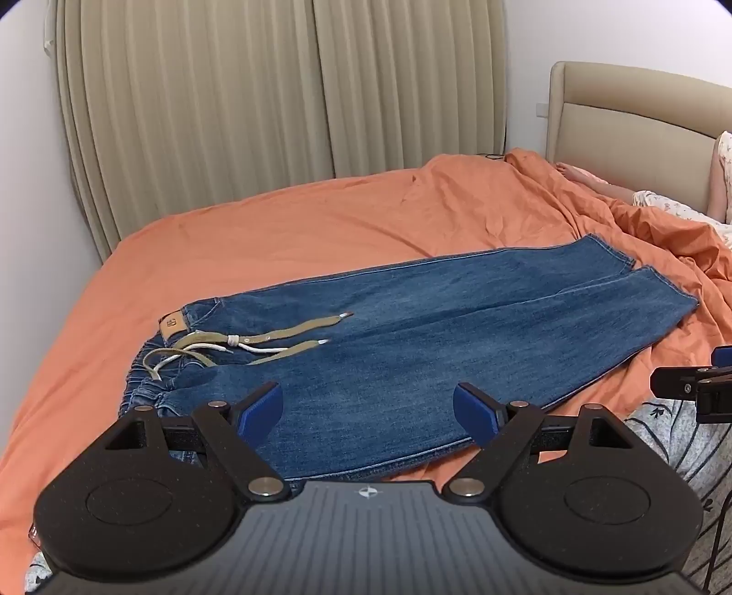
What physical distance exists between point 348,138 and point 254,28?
735 millimetres

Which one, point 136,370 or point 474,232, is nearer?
point 136,370

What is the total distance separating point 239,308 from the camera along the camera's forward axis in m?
0.541

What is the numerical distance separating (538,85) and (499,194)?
3.945ft

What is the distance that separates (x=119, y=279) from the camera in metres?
0.647

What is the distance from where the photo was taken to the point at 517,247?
67.6cm

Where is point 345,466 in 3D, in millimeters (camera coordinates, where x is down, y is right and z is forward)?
(149, -24, 306)

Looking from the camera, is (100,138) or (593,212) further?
(100,138)

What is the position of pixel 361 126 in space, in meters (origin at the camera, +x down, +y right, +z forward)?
(-0.904, -0.041, 1.496)

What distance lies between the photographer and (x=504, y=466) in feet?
0.214

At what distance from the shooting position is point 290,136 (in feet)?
4.588

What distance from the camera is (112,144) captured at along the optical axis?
1.048 meters

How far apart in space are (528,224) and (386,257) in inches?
15.04

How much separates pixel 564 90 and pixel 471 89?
0.542 m

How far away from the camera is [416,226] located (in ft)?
2.570

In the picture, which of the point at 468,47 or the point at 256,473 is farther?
the point at 468,47

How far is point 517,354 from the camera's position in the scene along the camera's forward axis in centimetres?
42.8
